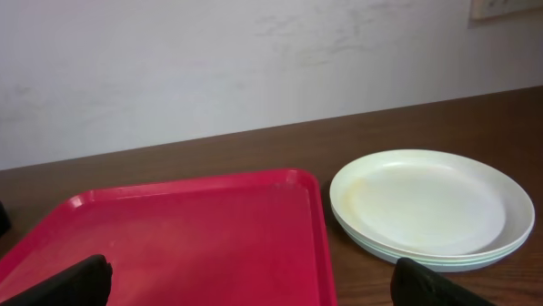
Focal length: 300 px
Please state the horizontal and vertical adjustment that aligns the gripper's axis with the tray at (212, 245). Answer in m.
Left: 0.044 m, down: 0.160 m.
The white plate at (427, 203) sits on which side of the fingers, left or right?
Right.
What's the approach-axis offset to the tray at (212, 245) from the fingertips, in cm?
20.1 cm.
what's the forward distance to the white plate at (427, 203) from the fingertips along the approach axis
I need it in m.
0.213 m.
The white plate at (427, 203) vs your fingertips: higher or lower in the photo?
Higher.
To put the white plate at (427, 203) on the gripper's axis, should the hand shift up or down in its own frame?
Down.
